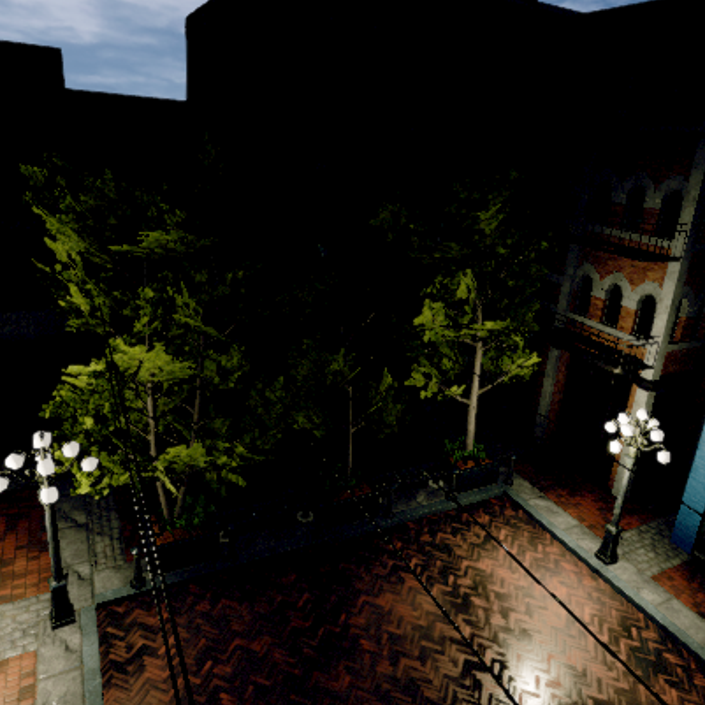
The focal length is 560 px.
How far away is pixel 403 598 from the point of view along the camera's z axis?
11.4 metres

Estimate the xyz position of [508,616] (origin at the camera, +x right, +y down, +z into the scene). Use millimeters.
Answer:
(3071, 5097, 11139)

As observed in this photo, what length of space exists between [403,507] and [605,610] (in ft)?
15.7

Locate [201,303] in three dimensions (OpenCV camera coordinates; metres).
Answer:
(-2.70, -0.92, 10.20)

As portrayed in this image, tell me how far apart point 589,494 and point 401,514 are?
5256mm

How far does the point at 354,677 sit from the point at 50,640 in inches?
203

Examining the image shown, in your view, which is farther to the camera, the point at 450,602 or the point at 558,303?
the point at 558,303

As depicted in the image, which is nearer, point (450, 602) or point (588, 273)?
point (450, 602)

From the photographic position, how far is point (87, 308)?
9640mm

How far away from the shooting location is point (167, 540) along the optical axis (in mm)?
11431

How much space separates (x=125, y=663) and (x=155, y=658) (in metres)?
0.46

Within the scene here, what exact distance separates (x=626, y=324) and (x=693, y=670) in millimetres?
7589

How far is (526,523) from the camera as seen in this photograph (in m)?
13.8

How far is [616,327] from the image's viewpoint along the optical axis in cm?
1454

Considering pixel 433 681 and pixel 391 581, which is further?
pixel 391 581

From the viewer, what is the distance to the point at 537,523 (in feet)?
45.3

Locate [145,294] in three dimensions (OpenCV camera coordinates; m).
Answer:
(-3.15, -0.91, 8.67)

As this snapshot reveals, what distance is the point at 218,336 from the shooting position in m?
9.92

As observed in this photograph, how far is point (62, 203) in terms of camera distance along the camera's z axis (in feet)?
29.4

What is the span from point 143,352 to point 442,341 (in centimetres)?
728

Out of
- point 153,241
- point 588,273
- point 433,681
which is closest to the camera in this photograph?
point 153,241

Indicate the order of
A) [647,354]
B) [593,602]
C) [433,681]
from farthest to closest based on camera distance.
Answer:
[647,354] > [593,602] > [433,681]

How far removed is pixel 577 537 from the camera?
1323cm
